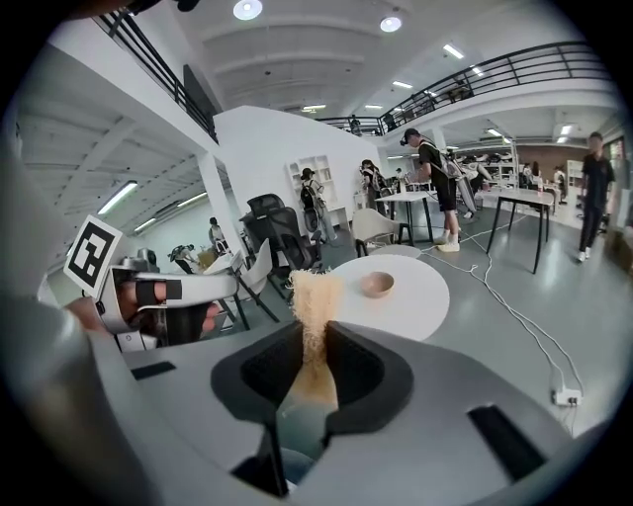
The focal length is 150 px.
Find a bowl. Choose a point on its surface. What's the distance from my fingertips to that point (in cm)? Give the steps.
Where the fingertips would meet: pixel (308, 319), depth ≈ 10.7 cm
Bowl: pixel (376, 286), depth ≈ 53.1 cm
Forward = object depth − fingertip depth = 53.1 − 10.7 = 42.4 cm
Right of the fingertips ≈ 22.7 cm
Down from the fingertips ≈ 8.5 cm
Total distance = √(forward² + right² + down²) = √(42.4² + 22.7² + 8.5²) = 48.8 cm
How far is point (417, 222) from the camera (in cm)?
275.9
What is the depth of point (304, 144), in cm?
310.1
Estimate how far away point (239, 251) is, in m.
2.57
